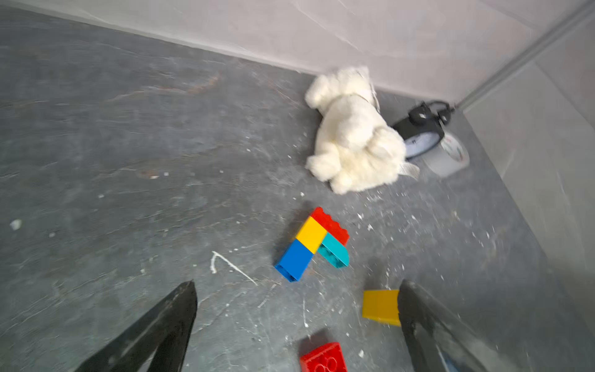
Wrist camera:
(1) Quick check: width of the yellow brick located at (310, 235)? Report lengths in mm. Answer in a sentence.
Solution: A gripper closing on the yellow brick located at (310, 235) needs an opening of about 34 millimeters.
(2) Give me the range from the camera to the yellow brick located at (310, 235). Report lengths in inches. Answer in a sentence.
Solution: Relative to the camera, the yellow brick located at (310, 235) sits at a depth of 11.4 inches.
